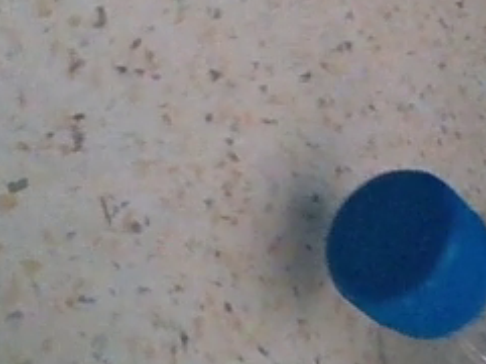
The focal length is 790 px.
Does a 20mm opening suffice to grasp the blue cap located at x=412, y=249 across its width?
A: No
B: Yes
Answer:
A
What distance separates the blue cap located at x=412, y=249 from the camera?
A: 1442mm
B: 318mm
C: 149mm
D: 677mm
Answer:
C
